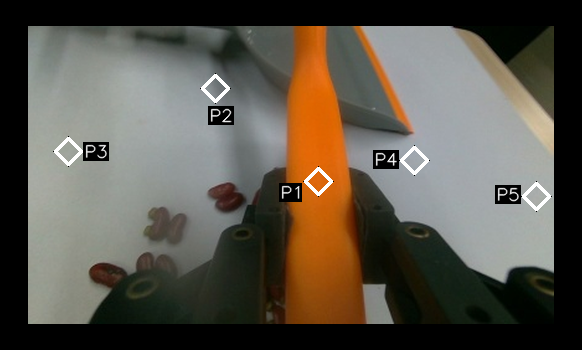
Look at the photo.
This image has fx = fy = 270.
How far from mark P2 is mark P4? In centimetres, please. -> Straight line: 16.4 centimeters.
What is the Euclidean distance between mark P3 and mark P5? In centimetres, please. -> It comes to 33.8 centimeters.
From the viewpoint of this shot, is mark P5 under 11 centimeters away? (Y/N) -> N.
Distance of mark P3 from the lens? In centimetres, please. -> Around 15.0 centimeters.
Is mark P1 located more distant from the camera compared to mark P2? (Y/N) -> N.
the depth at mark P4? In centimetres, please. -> That's 21.1 centimeters.
